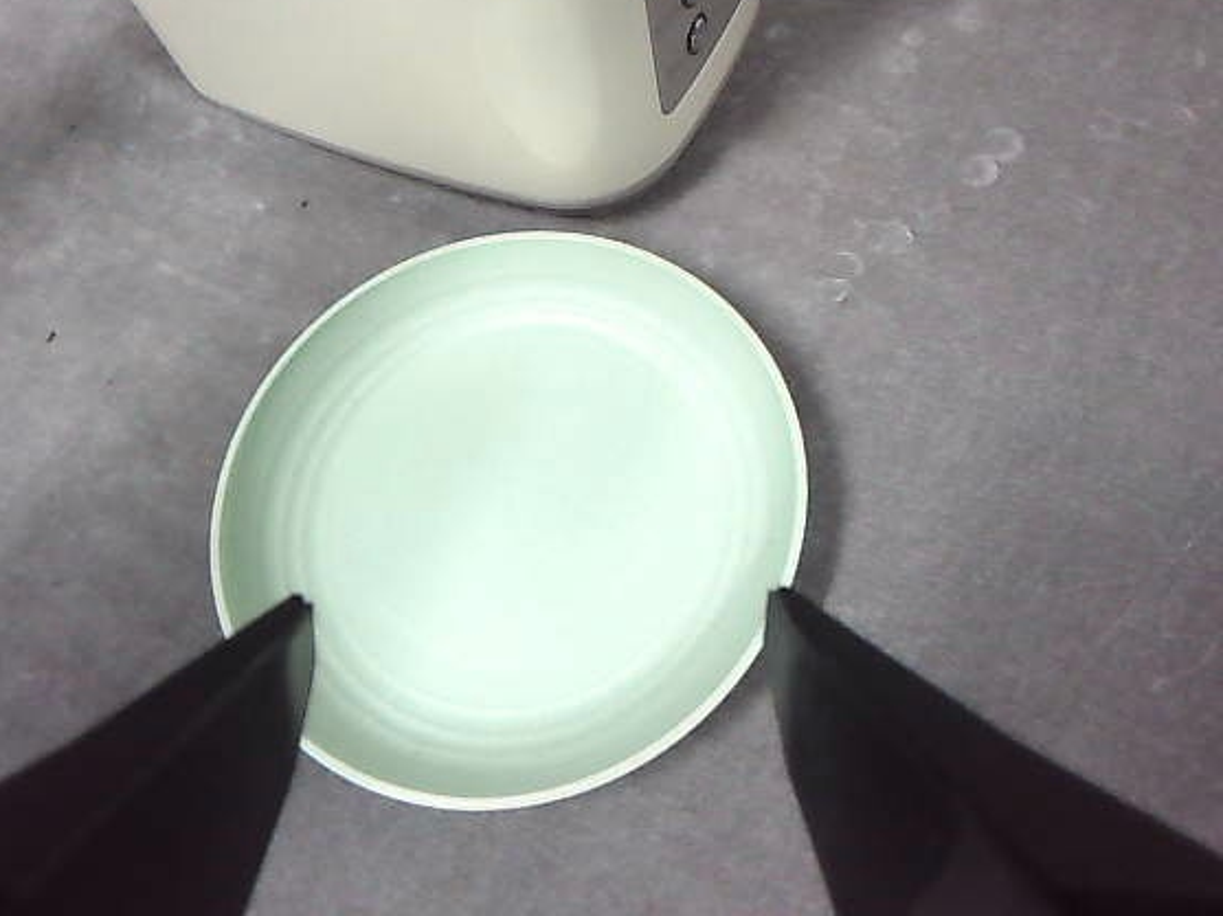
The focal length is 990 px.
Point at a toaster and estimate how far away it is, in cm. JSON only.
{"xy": [512, 31], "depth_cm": 30.7}
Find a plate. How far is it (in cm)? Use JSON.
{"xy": [517, 466], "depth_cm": 35.6}
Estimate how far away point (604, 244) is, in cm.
36.4
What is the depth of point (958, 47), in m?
0.404
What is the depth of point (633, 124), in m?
0.351
